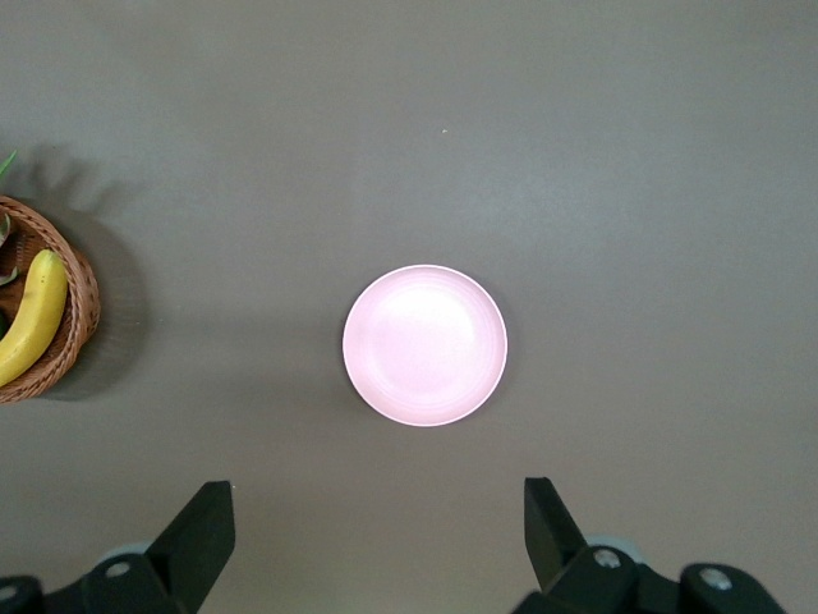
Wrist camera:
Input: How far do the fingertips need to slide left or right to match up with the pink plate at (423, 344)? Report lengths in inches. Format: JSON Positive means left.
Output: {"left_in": -1.1}
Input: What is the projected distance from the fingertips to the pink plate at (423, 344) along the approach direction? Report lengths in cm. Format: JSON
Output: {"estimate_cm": 44.2}
